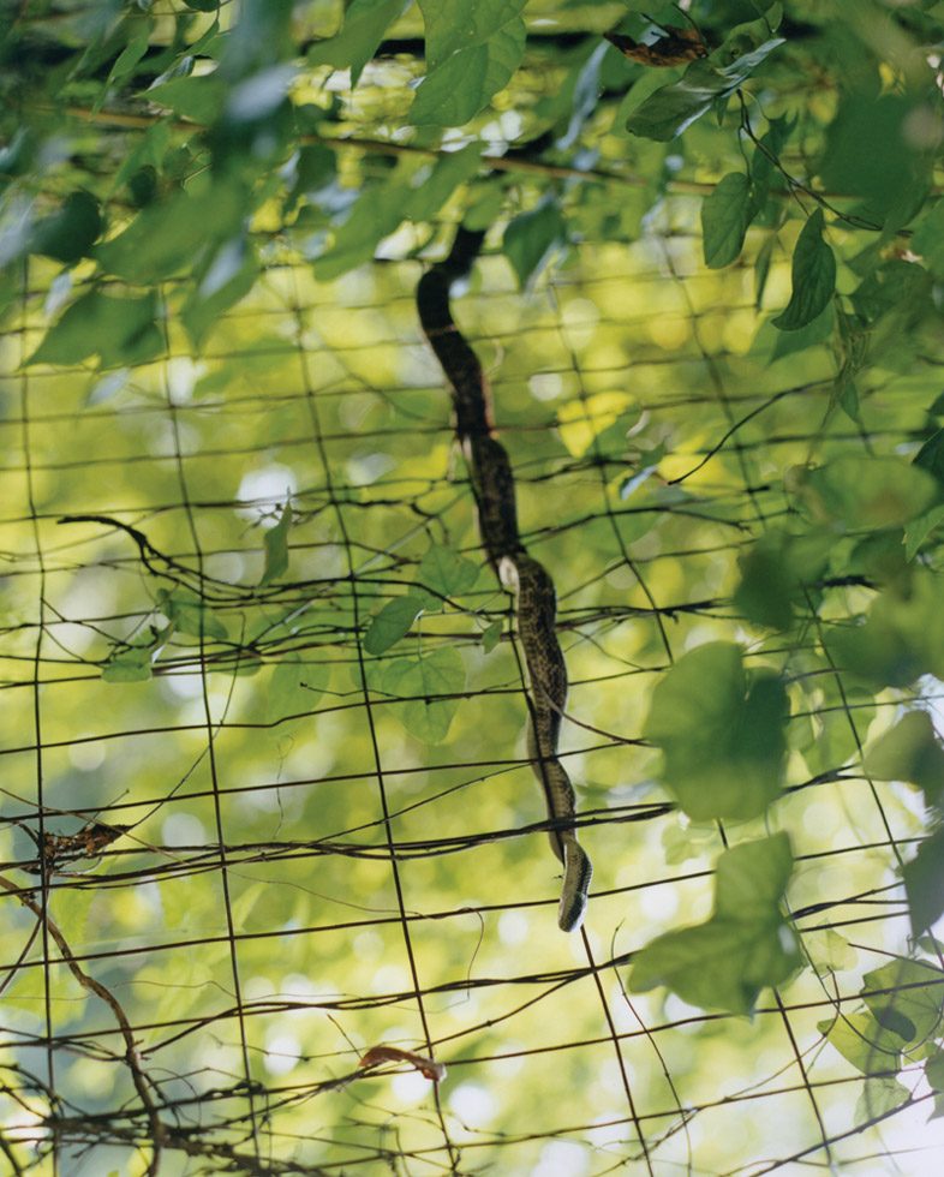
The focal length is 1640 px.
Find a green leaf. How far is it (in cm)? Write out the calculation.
Position in the image: (730, 934)
Edges: (682, 999), (790, 853)
Apparent size = sqrt((790 - 682)**2 + (999 - 853)**2) = 182 px
True size ~ 11.3 cm
Distance from the camera = focal length * true size / apparent size = 1640 * 11.3 / 182 = 101.8 cm
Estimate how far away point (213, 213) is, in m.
0.816
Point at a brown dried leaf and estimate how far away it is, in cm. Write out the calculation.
Position in the image: (662, 47)
Edges: (610, 43), (705, 47)
Apparent size = sqrt((705 - 610)**2 + (47 - 43)**2) = 95 px
True size ~ 8.0 cm
Distance from the camera = focal length * true size / apparent size = 1640 * 8.0 / 95 = 138.1 cm
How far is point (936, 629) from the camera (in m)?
0.998
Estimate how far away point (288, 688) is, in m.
1.683
